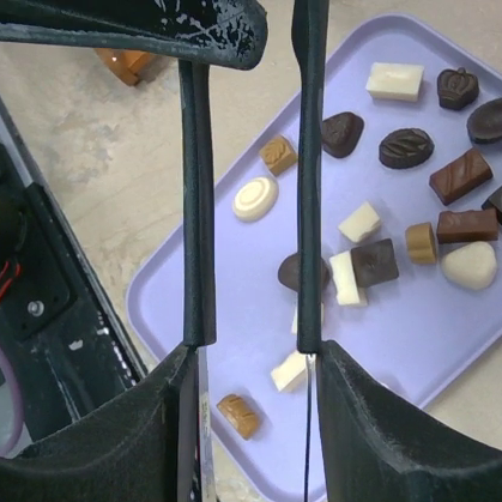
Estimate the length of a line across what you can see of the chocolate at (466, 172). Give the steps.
True span: about 3.5 cm
Endpoints: (436, 193), (485, 160)
Span in pixels = sqrt((485 - 436)^2 + (193 - 160)^2) = 59 px
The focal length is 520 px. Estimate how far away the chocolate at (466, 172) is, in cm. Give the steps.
Depth = focal length * true span / span in pixels = 520 * 3.5 / 59 = 30.8 cm
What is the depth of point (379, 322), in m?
0.348
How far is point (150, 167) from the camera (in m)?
0.443
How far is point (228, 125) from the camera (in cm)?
41.9
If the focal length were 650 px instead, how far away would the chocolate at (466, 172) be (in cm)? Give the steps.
Depth = focal length * true span / span in pixels = 650 * 3.5 / 59 = 38.6 cm
